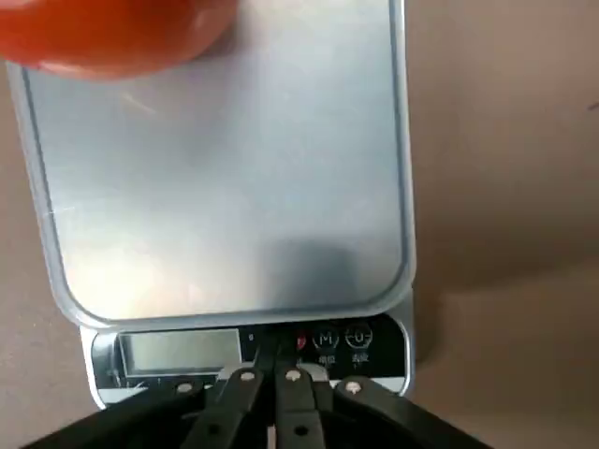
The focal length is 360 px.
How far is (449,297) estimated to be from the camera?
174 mm

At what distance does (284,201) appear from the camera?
0.446ft

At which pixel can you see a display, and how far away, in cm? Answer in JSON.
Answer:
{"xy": [183, 351], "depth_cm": 16.2}

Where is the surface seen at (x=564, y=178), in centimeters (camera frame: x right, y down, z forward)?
(12.1, -2.4, 16.5)

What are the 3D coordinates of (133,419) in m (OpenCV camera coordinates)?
(-0.042, 0.047, 0.089)

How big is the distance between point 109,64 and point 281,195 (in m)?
0.067

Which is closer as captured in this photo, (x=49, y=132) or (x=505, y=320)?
(x=49, y=132)

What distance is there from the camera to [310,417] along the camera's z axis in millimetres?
82

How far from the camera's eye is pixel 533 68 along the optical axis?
15.9 centimetres

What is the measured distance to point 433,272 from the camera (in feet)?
0.567

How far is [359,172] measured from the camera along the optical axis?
0.438 ft

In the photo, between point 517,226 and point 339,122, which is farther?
point 517,226

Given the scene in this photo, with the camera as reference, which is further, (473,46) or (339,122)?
(473,46)

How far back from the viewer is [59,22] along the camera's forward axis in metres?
0.081

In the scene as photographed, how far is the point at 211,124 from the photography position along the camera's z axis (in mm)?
133

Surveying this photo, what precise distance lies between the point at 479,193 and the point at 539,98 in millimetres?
49

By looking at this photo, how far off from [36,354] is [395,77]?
0.702 feet

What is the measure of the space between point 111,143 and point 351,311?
0.362 feet
